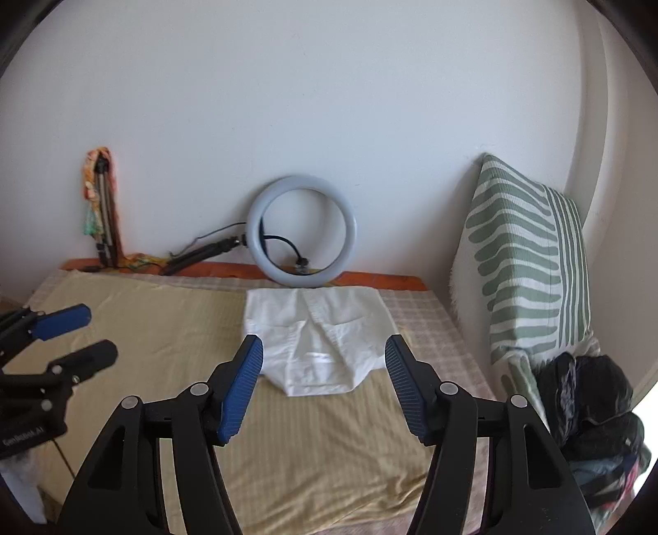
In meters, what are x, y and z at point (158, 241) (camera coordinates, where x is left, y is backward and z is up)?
(0.442, -0.569, 0.081)

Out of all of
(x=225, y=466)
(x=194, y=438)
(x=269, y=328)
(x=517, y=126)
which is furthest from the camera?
(x=517, y=126)

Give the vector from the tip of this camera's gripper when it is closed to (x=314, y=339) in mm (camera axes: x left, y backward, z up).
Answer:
(17, -273, -73)

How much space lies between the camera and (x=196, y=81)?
0.38 metres

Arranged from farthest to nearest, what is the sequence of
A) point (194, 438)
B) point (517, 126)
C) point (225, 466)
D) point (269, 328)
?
1. point (517, 126)
2. point (269, 328)
3. point (225, 466)
4. point (194, 438)

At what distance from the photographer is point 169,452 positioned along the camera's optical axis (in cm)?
22.2

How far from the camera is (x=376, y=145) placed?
510mm

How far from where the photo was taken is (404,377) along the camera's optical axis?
85 mm

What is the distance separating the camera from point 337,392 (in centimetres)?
34.9

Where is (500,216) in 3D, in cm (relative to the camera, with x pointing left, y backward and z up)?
(-42.1, -49.1, 13.4)

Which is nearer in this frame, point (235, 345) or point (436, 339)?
point (235, 345)

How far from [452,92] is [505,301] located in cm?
50.5

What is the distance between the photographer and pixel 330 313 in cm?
44.9

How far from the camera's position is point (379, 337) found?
0.40 meters

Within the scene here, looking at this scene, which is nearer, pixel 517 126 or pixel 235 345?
pixel 235 345

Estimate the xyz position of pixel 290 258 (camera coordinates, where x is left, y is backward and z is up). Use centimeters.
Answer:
(8.4, -63.0, 3.5)

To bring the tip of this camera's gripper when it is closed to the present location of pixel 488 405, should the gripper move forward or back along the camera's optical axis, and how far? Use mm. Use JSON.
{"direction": "back", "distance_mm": 66}

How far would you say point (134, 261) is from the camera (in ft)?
1.81

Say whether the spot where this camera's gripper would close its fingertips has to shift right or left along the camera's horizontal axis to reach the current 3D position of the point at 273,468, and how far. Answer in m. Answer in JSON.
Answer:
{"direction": "left", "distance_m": 0.065}

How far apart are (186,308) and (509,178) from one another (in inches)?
32.27

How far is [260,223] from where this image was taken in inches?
21.61

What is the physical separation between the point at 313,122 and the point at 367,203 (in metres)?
0.23

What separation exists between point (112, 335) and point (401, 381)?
1.711 ft

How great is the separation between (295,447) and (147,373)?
0.26 metres

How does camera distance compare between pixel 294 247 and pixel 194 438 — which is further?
pixel 294 247

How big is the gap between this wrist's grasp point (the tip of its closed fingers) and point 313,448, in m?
0.25

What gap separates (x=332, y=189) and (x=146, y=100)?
19.69 inches
